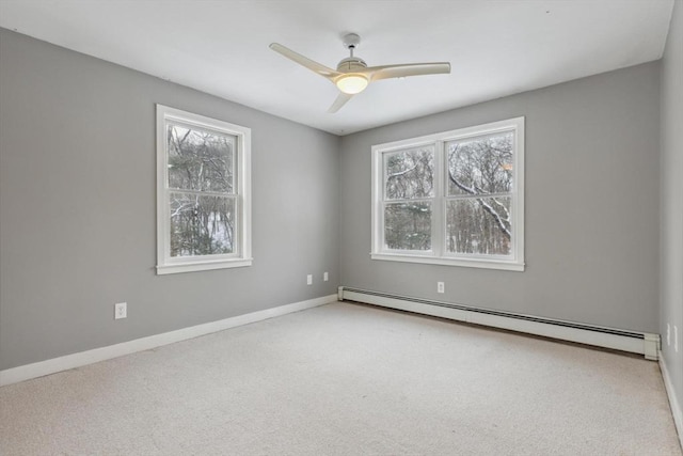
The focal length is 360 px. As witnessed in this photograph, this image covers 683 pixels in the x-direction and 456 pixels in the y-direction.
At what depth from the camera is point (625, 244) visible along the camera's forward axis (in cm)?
310

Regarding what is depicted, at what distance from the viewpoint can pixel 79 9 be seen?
7.57 feet

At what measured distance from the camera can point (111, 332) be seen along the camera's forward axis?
9.88ft

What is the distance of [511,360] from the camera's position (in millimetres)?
2936

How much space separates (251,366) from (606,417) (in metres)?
2.34

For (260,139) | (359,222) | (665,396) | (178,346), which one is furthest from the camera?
(359,222)

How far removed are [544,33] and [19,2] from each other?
3477 mm

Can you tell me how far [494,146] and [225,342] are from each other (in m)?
3.47

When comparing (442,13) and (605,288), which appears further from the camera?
(605,288)

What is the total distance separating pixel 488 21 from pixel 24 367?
13.3 ft

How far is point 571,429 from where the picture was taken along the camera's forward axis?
194 cm

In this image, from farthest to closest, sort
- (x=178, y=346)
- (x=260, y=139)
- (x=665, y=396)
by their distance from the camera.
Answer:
(x=260, y=139), (x=178, y=346), (x=665, y=396)

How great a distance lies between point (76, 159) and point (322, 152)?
2.96 m

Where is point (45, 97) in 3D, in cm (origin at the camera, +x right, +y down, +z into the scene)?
(-220, -97, 267)

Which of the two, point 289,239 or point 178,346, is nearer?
point 178,346

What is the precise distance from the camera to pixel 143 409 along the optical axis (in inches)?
84.5

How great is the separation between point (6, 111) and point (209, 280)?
207cm

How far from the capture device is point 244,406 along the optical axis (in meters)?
2.19

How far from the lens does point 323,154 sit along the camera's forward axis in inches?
201

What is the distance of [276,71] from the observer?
3.18m

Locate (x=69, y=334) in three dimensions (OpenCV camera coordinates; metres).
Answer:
(-2.10, 0.83, 2.78)

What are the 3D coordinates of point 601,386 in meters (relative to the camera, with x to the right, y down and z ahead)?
(1.78, 1.08, 2.46)
